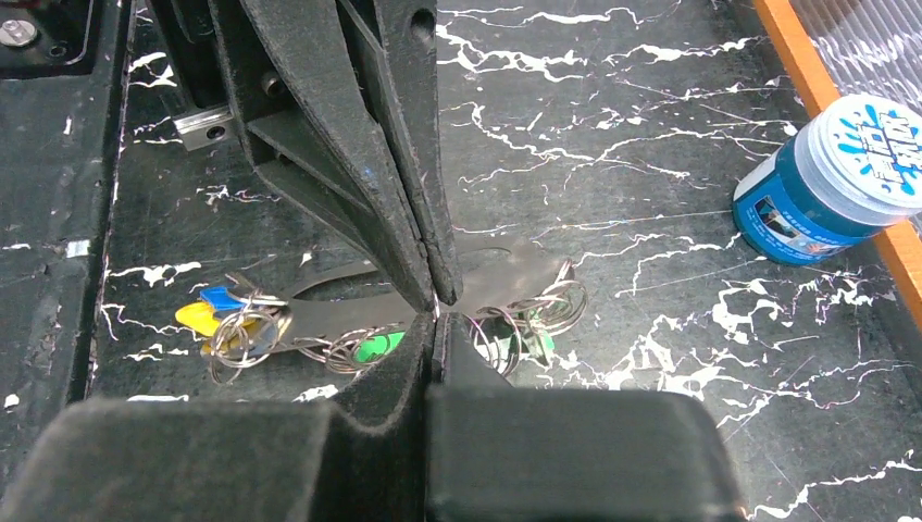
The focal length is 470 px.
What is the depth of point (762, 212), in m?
0.256
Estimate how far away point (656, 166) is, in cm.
28.8
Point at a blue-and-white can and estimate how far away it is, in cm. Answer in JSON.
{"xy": [834, 187], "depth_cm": 21.7}
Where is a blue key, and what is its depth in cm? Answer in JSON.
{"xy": [215, 296], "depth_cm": 22.7}
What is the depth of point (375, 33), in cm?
11.4
